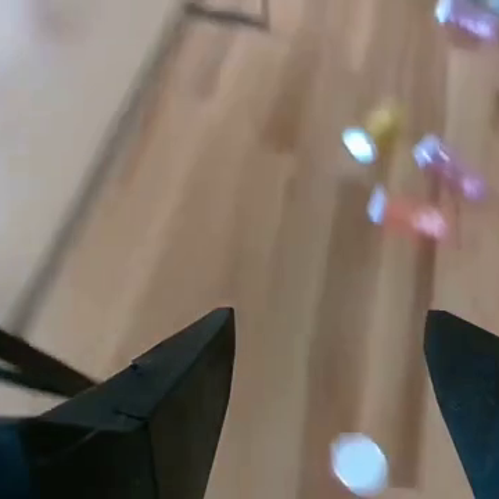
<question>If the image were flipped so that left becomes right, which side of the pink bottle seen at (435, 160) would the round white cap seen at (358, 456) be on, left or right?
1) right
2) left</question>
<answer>1) right</answer>
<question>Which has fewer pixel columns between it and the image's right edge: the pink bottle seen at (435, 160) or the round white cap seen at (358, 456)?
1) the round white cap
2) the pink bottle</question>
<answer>2) the pink bottle</answer>
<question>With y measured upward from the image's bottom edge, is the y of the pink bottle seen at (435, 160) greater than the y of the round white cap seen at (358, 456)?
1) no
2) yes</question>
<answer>2) yes</answer>
